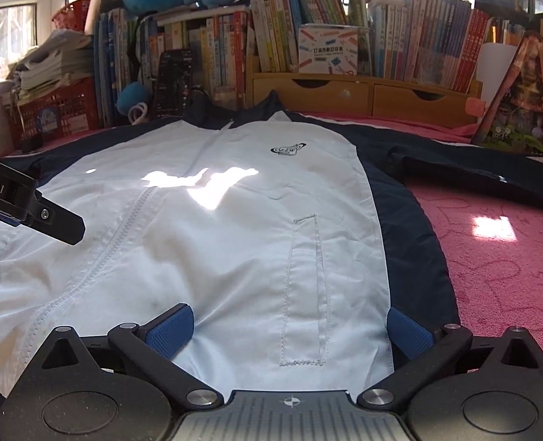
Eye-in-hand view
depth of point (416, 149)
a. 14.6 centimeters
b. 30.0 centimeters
b. 30.0 centimeters
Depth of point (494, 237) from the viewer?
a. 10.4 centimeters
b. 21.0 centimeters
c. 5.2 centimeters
b. 21.0 centimeters
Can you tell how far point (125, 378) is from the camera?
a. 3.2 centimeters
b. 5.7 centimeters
b. 5.7 centimeters
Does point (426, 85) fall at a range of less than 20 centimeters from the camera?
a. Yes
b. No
b. No
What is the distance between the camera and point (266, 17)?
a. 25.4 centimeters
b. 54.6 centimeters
b. 54.6 centimeters
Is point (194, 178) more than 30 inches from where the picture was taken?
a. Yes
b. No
b. No
